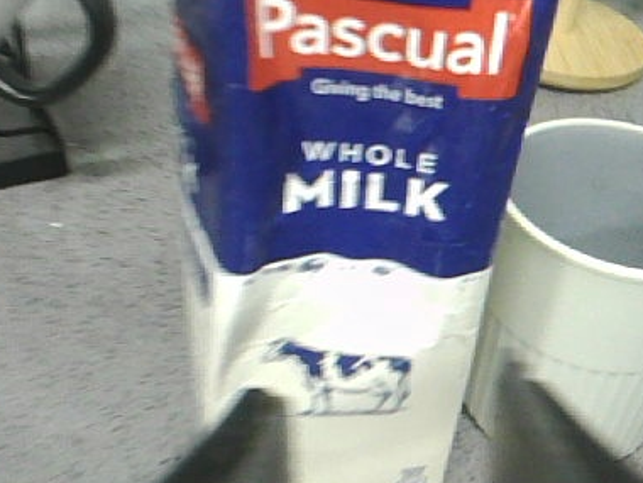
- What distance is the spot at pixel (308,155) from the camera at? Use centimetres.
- 17.3 centimetres
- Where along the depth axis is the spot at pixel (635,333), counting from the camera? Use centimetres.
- 23.6 centimetres
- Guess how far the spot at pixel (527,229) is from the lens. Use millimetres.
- 232 millimetres
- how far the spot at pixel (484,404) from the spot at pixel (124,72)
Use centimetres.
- 29.9 centimetres
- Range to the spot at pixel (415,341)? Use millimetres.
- 206 millimetres
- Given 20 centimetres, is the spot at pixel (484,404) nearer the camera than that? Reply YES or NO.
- NO
